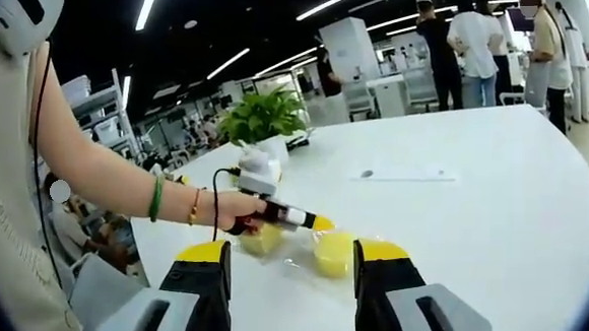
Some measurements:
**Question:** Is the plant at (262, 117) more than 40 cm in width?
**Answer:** no

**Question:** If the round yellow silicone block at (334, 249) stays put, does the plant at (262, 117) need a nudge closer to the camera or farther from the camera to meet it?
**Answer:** closer

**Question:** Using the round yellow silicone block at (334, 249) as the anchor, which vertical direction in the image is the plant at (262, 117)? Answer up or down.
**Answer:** up

